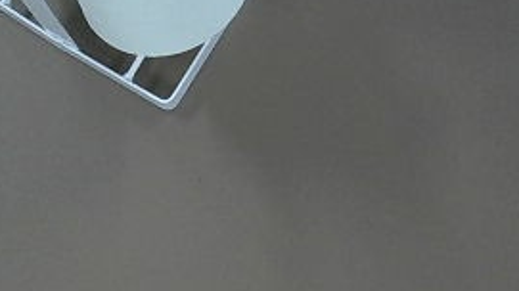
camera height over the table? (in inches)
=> ~17.2 in
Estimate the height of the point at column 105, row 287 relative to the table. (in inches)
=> ~0.0 in
